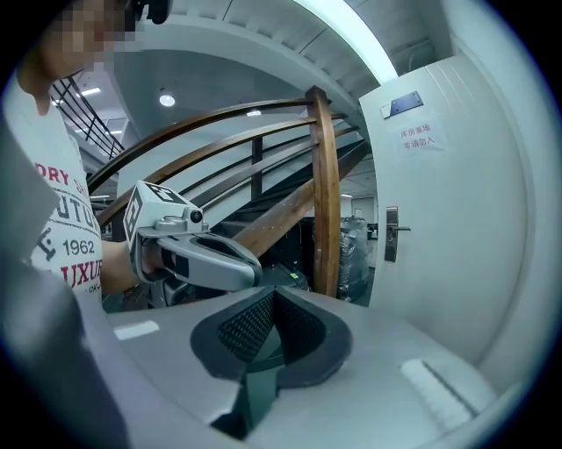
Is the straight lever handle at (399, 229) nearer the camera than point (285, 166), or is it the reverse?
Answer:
the straight lever handle at (399, 229)
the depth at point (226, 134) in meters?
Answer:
1.97 m
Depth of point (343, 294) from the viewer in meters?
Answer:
1.42 m
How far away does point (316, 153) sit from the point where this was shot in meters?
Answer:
1.02 m
